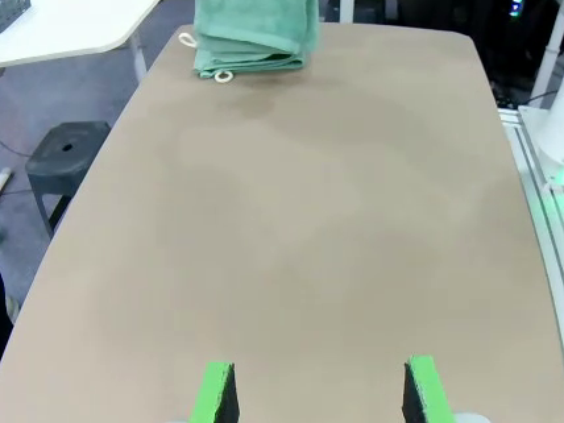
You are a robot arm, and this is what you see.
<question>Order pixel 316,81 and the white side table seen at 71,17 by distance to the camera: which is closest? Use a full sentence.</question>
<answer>Between pixel 316,81 and the white side table seen at 71,17, the one more in the foreground is pixel 316,81.</answer>
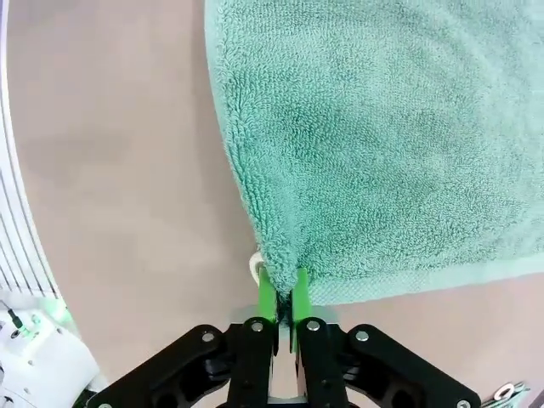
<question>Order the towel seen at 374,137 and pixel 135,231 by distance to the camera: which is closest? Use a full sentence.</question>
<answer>Between the towel seen at 374,137 and pixel 135,231, the one more in the foreground is the towel seen at 374,137.</answer>
